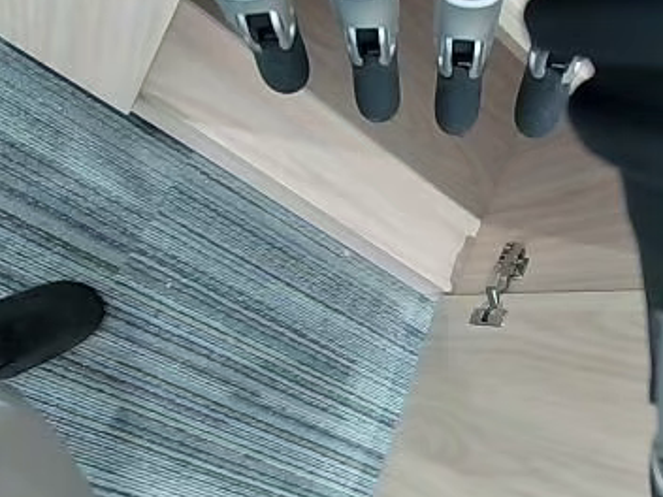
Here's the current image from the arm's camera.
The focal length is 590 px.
Is the distance from the camera to the spot at pixel (8, 300) smaller than the distance from the camera to the spot at pixel (439, 255)?
[A] No
[B] Yes
Answer: [B]
I'd like the distance from the camera to the spot at pixel (294, 405).
[A] 0.365 m
[B] 0.184 m
[C] 0.093 m
[D] 0.725 m
Answer: [D]
In this image, is the spot at pixel (311, 258) over 0.4 m away from the camera?
[A] No
[B] Yes
Answer: [B]
How far off is the spot at pixel (176, 183) from whoever took this picture?
[A] 1.258 m
[B] 0.211 m
[C] 0.383 m
[D] 0.694 m
Answer: [D]
I'm wondering how far the spot at pixel (294, 405) is from the spot at pixel (439, 255).
[A] 0.549 m
[B] 0.263 m
Answer: [B]
What's the range from the camera to the spot at pixel (490, 206)?
[A] 0.715 m
[B] 0.378 m
Answer: [A]
Depth estimate for the spot at pixel (177, 168), please.
[A] 1.569 m
[B] 1.045 m
[C] 2.355 m
[D] 0.696 m
Answer: [D]
